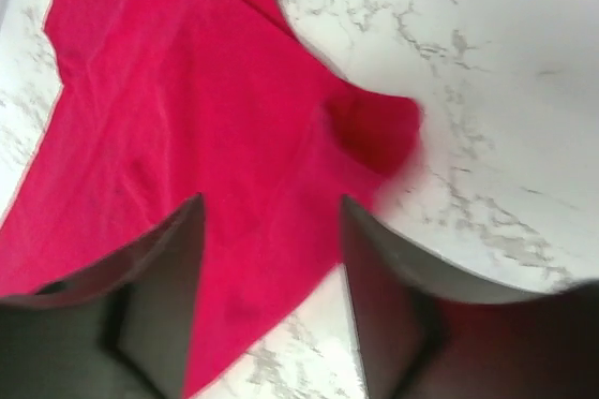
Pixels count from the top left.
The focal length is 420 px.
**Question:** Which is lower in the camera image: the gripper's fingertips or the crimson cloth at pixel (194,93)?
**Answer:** The gripper's fingertips

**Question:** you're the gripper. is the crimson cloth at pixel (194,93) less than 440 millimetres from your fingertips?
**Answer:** Yep

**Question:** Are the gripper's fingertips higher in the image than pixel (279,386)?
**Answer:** Yep

